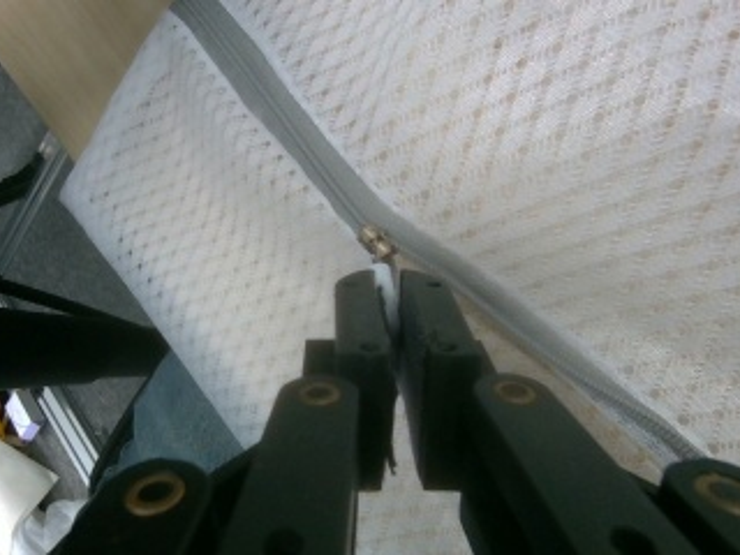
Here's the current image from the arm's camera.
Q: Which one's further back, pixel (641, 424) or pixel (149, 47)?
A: Pixel (149, 47)
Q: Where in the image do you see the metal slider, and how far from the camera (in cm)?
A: (375, 243), 13.0 cm
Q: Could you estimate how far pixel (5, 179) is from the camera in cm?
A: 112.1 cm
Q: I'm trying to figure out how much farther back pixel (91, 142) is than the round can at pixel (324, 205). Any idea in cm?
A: Not in view
